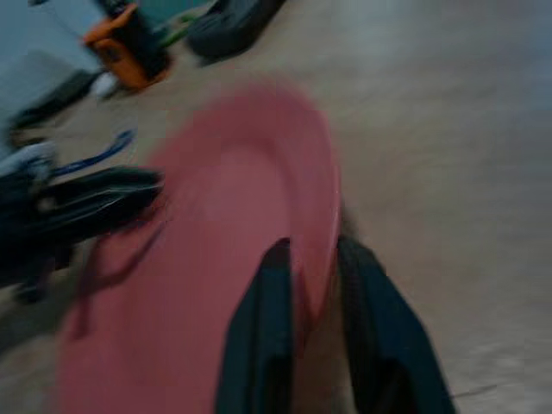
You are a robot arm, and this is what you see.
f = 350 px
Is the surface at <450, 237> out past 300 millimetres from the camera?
No
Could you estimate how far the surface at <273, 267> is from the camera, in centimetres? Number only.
8
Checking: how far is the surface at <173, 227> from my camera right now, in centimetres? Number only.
20
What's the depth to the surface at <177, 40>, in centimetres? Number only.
55
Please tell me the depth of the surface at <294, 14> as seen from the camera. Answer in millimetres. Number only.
389
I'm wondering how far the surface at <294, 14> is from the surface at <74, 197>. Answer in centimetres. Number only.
31
